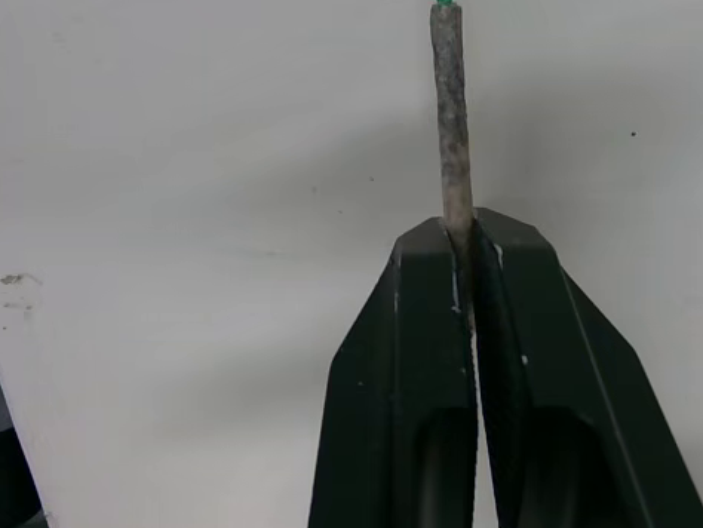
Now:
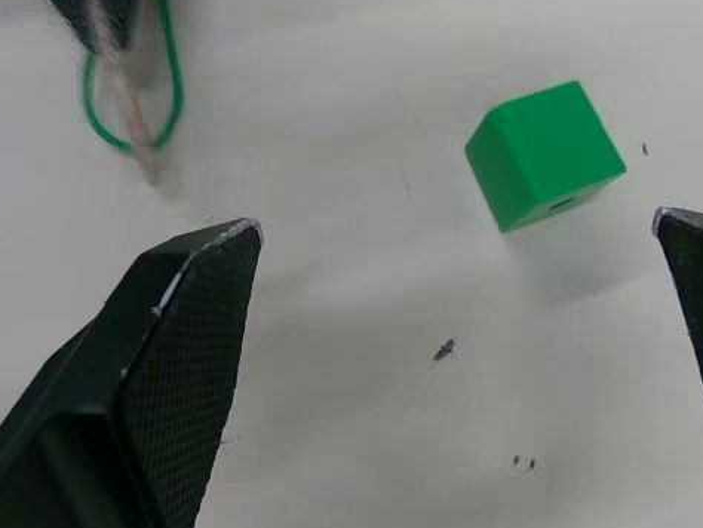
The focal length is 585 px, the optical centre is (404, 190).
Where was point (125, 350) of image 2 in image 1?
on the gripper
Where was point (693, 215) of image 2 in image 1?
on the gripper
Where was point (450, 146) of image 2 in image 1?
out of view
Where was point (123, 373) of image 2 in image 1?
on the gripper
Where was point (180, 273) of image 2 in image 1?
on the gripper
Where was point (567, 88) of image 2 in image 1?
out of view
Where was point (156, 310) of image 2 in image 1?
on the gripper
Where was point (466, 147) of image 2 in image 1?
out of view
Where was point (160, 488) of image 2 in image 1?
on the gripper
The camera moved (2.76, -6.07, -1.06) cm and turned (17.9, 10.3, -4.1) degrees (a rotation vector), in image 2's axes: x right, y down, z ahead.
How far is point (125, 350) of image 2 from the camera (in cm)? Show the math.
In image 1: it moves with the camera, so can't triangulate
Estimated depth ≈ 6.1 cm
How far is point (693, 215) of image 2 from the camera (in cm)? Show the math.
In image 1: it moves with the camera, so can't triangulate
Estimated depth ≈ 9.6 cm
